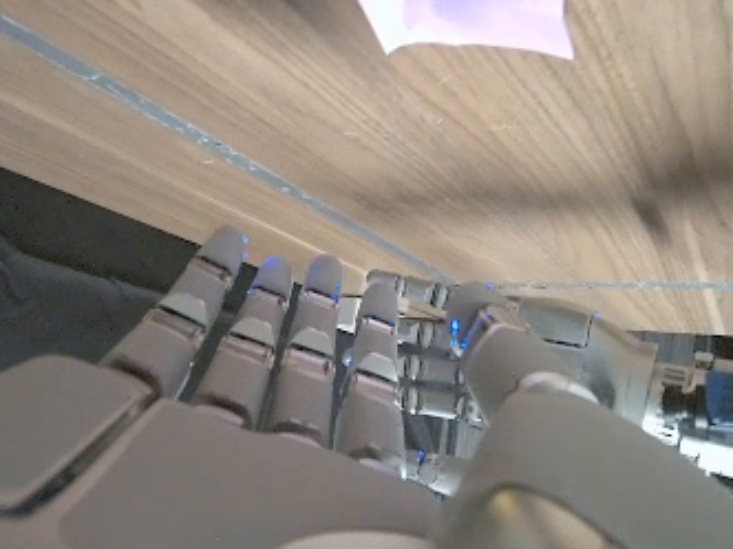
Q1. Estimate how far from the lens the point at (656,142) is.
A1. about 265 mm

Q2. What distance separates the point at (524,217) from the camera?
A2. about 384 mm

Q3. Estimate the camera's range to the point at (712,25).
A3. about 191 mm

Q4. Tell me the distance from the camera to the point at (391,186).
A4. about 366 mm

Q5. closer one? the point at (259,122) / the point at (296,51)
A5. the point at (296,51)

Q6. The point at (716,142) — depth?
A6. about 259 mm

